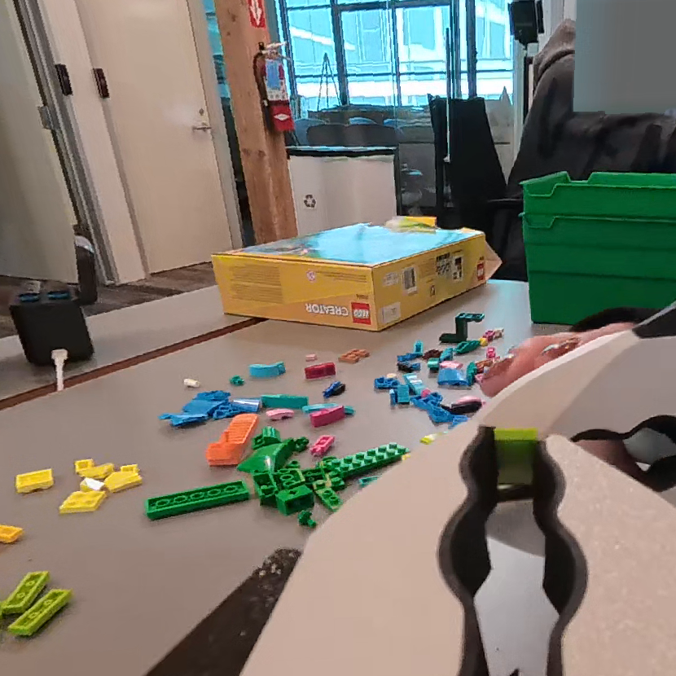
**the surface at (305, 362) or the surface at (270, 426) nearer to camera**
surface at (270, 426)

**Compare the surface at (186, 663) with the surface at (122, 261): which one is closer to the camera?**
surface at (186, 663)

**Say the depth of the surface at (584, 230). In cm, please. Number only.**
60.7

